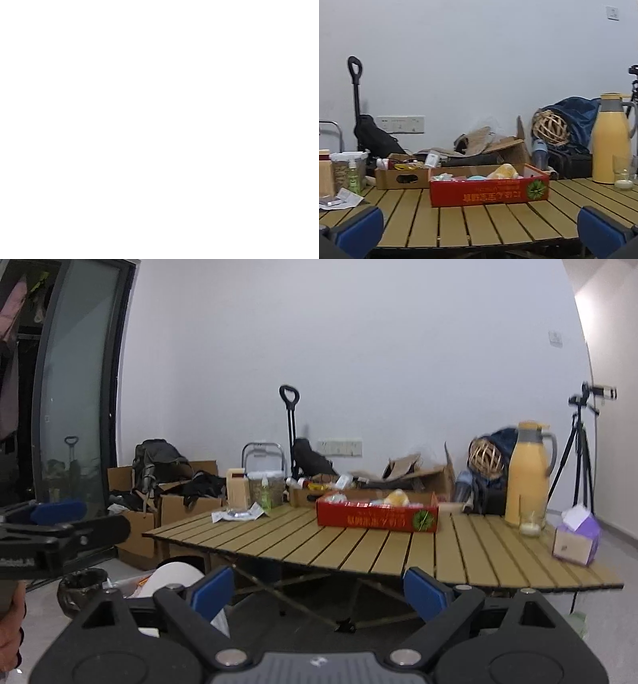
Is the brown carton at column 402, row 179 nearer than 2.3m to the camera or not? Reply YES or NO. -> YES
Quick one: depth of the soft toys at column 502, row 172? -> That's 0.83m.
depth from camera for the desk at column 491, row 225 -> Close to 0.64m.
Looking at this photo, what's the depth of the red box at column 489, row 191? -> Close to 0.78m.
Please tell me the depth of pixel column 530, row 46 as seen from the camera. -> Depth: 1.63m.
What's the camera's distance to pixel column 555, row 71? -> It's 1.65m away.
